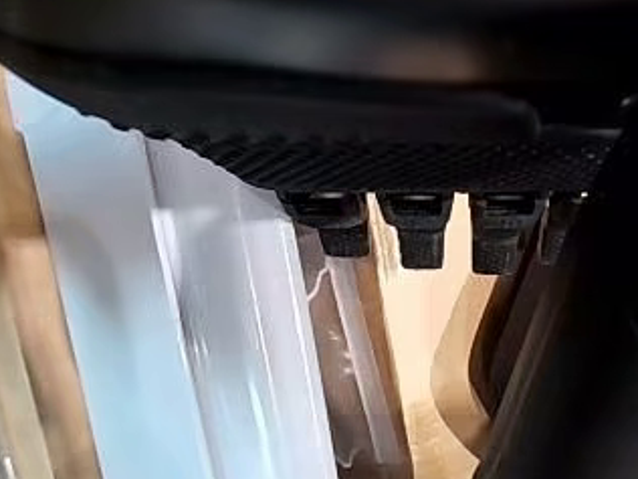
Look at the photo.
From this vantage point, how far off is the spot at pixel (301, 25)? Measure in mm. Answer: Estimated at 58 millimeters.
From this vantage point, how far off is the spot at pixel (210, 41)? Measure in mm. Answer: Estimated at 60 millimeters.
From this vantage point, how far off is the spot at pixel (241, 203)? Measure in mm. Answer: Estimated at 166 millimeters.
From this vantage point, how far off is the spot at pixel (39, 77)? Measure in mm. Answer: Estimated at 65 millimeters.
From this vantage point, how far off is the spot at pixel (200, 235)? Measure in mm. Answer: Estimated at 184 millimeters.
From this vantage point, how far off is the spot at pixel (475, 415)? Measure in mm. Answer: Estimated at 261 millimeters.
